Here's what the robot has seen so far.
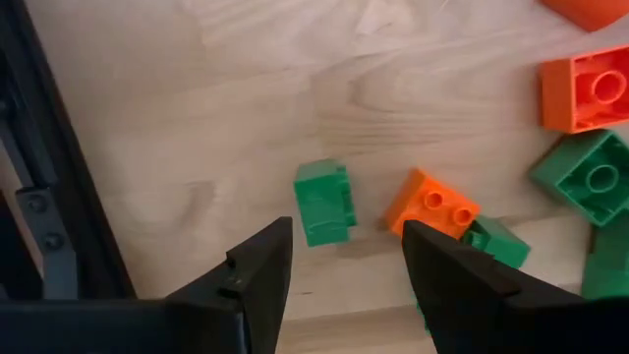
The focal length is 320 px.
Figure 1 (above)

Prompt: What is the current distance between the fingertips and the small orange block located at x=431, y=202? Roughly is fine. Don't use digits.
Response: Seven centimetres

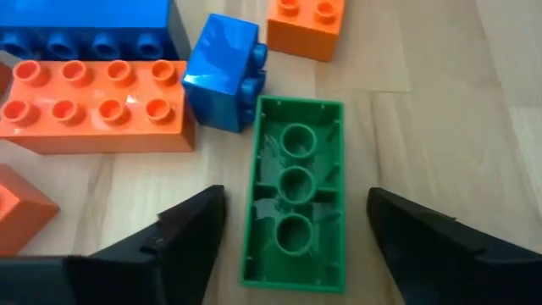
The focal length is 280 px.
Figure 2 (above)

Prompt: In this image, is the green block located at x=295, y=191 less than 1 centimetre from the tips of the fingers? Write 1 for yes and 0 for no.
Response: 0

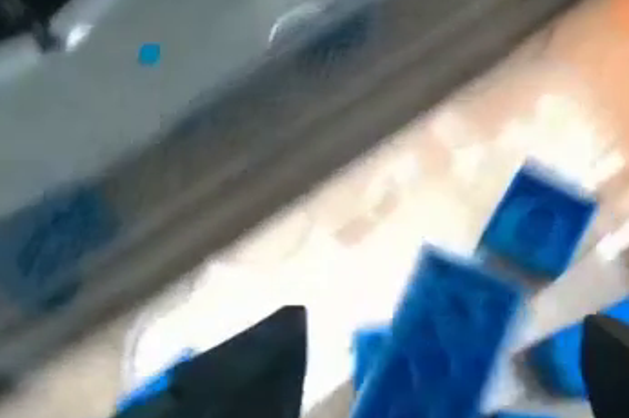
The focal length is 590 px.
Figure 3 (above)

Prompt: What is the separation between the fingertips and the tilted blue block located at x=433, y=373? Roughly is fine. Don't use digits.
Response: Eight centimetres

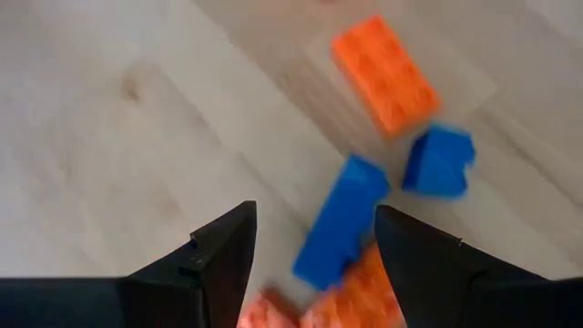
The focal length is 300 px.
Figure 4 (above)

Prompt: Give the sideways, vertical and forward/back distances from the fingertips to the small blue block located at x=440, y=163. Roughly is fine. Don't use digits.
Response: Six centimetres right; one centimetre up; three centimetres forward

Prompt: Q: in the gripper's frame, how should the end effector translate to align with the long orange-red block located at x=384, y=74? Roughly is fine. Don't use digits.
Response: Four centimetres right; five centimetres up

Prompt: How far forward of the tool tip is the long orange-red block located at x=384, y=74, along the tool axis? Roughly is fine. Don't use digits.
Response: Seven centimetres

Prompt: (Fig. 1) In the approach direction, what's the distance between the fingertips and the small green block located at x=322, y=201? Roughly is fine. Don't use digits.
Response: Three centimetres

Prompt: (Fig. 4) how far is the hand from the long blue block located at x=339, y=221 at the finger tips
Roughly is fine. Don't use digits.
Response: Three centimetres

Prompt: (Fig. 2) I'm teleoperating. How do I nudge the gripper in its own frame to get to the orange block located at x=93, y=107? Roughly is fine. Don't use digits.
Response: Seven centimetres left; four centimetres up; zero centimetres back

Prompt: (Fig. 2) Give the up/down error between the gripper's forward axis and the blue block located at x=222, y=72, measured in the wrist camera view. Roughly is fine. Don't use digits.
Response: Five centimetres up

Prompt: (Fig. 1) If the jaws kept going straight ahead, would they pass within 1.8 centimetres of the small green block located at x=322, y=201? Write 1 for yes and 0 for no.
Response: 1

